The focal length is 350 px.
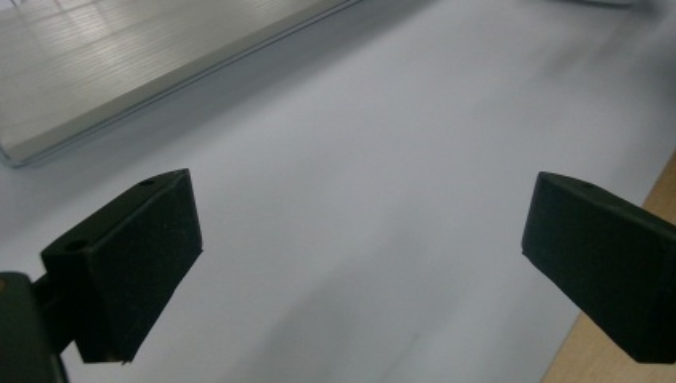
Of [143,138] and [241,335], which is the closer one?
[241,335]

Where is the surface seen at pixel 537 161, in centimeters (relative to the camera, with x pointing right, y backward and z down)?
(11.7, -20.3, -1.8)

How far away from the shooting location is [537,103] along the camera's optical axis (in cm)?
23.2

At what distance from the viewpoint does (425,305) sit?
15.3cm

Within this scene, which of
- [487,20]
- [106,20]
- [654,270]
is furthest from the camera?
[487,20]

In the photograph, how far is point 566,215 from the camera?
0.265 feet

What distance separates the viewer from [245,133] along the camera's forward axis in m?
0.210

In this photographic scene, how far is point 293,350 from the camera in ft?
0.463

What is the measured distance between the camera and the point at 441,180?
19.4 centimetres

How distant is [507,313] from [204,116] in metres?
0.198

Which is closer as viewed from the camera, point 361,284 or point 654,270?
point 654,270

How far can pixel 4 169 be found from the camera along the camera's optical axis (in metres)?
0.190

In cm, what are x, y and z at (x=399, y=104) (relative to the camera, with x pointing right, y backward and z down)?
(4.0, -22.8, -5.7)

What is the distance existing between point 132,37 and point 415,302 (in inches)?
9.92

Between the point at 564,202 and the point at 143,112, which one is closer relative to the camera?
the point at 564,202

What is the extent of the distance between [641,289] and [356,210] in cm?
12.6

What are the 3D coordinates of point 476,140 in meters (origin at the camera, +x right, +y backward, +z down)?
(0.084, -0.212, -0.031)

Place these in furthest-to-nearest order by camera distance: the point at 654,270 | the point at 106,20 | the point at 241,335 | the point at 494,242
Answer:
the point at 106,20 > the point at 494,242 > the point at 241,335 > the point at 654,270

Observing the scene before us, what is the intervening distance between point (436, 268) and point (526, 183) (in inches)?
3.06

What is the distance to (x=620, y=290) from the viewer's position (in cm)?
6.9

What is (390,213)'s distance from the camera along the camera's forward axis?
180 millimetres

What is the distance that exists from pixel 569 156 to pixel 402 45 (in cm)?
14.0

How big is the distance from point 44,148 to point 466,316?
234mm
